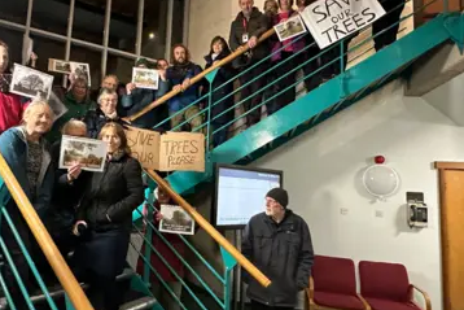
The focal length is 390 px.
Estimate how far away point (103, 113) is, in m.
2.852
